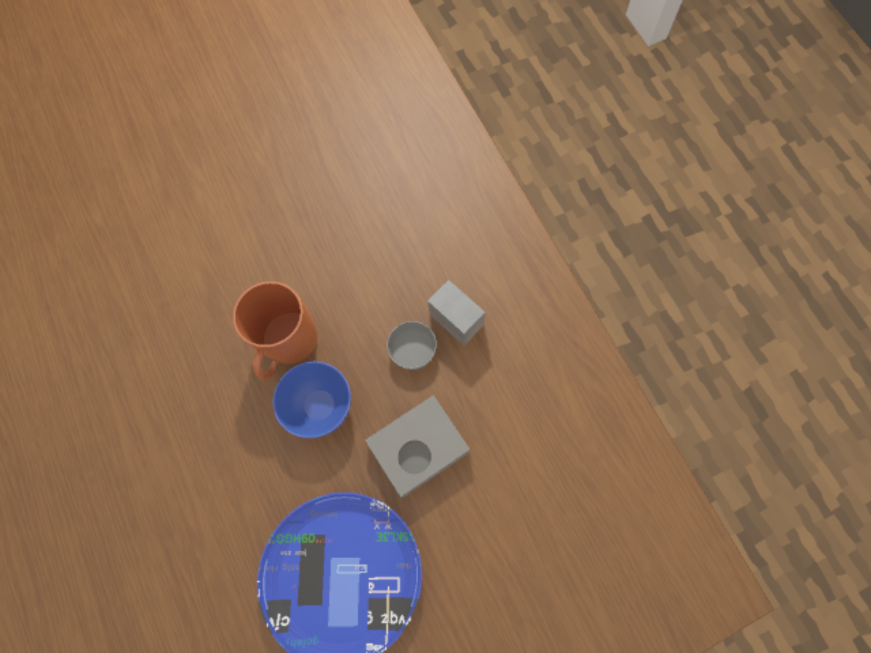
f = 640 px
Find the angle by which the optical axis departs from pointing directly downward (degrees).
~17°.
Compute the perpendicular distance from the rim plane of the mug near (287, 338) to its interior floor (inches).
~4.3 in.
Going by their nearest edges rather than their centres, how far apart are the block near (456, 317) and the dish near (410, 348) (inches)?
~0.8 in.
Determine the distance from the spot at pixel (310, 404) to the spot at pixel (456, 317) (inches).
~9.5 in.
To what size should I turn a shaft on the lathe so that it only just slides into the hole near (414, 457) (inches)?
~1.8 in.
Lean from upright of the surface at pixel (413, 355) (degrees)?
~90°.
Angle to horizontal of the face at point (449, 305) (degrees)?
~0°.
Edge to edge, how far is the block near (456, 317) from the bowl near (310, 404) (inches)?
~6.0 in.
